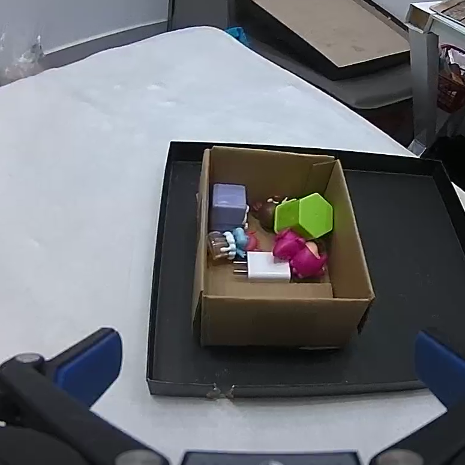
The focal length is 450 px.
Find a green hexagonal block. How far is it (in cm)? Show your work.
Pixel: (312, 216)
Endpoints: (274, 218), (332, 215)
Apparent size = sqrt((332 - 274)**2 + (218 - 215)**2) = 58 px
Actual size ~ 6.5 cm
Depth = focal length * actual size / apparent size = 450 * 6.5 / 58 = 50.4 cm
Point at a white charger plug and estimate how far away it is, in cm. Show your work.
Pixel: (267, 273)
Endpoints: (234, 264), (289, 267)
Apparent size = sqrt((289 - 234)**2 + (267 - 264)**2) = 55 px
Actual size ~ 6.0 cm
Depth = focal length * actual size / apparent size = 450 * 6.0 / 55 = 49.1 cm
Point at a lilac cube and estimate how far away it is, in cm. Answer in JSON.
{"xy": [229, 205], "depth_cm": 47.8}
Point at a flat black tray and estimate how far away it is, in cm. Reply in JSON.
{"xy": [432, 258], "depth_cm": 54.4}
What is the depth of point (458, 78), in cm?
87.4
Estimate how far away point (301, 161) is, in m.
0.490
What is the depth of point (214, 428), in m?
0.363
